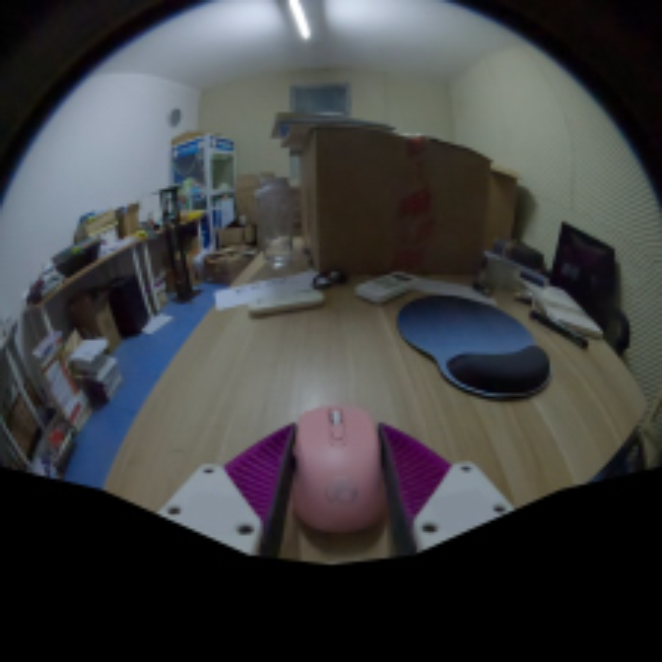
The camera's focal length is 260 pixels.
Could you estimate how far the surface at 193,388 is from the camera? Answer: about 24.9 cm
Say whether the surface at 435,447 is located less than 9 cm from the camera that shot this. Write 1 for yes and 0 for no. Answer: 0
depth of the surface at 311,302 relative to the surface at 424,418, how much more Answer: about 18.7 cm
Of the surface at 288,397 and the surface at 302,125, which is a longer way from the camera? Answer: the surface at 302,125
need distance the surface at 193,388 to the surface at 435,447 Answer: about 24.8 cm
